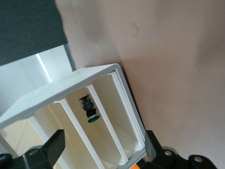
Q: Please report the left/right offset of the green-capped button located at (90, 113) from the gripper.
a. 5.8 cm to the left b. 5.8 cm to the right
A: a. 5.8 cm to the left
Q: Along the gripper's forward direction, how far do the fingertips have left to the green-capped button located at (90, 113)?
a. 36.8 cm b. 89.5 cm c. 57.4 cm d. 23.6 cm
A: d. 23.6 cm
